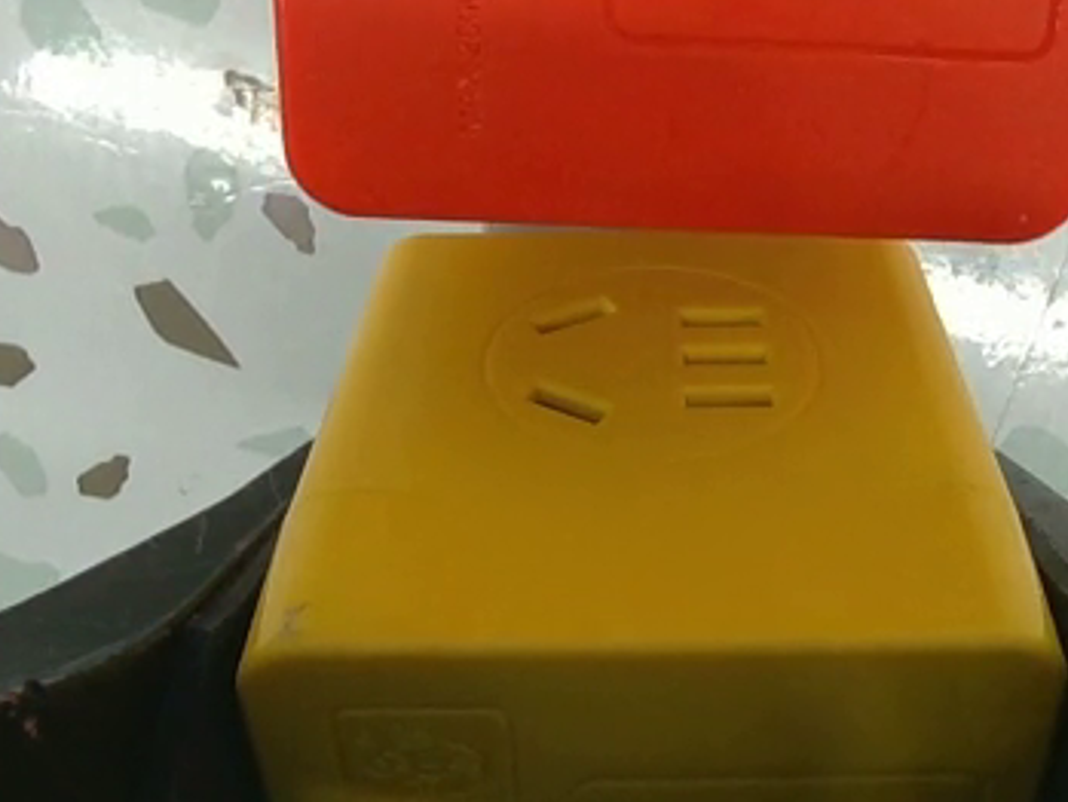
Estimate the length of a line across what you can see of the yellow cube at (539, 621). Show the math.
True size: about 5.7 cm
Edges: (255, 621), (1048, 621)
Size in pixels = 1048 - 255 = 793 px
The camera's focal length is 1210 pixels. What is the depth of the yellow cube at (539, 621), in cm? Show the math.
Depth = focal length * true size / size in pixels = 1210 * 5.7 / 793 = 8.7 cm
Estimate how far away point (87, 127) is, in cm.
17.2
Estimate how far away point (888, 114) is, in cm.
8.5
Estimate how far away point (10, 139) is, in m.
0.172
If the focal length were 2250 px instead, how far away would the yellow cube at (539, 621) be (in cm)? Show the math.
Depth = focal length * true size / size in pixels = 2250 * 5.7 / 793 = 16.2 cm
